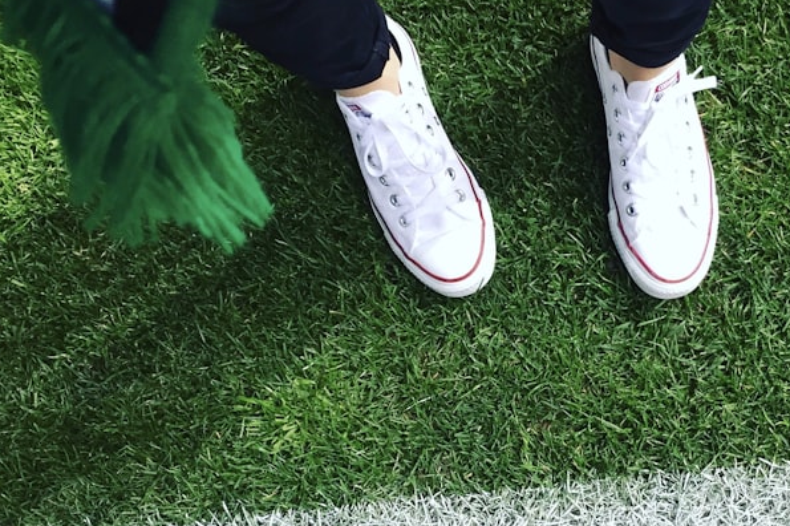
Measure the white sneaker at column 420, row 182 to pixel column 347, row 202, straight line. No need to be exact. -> 8 cm
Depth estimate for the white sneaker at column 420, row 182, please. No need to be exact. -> 89 cm
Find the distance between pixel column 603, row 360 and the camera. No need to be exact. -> 91 cm
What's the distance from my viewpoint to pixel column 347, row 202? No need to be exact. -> 93 cm
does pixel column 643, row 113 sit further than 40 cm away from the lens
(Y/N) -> Y
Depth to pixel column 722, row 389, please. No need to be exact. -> 90 cm
